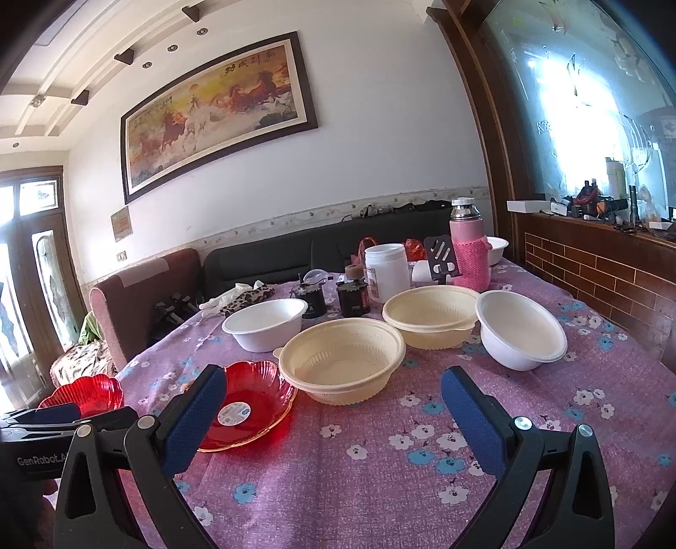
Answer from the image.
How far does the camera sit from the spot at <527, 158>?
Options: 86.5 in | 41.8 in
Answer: 41.8 in
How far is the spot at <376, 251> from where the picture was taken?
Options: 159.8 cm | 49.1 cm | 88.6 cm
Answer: 49.1 cm
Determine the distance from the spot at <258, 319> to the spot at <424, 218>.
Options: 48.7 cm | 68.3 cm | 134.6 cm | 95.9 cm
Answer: 134.6 cm
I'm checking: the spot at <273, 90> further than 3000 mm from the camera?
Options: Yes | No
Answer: No
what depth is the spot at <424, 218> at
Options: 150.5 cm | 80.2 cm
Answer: 150.5 cm
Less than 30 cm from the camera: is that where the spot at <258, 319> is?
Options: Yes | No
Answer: No
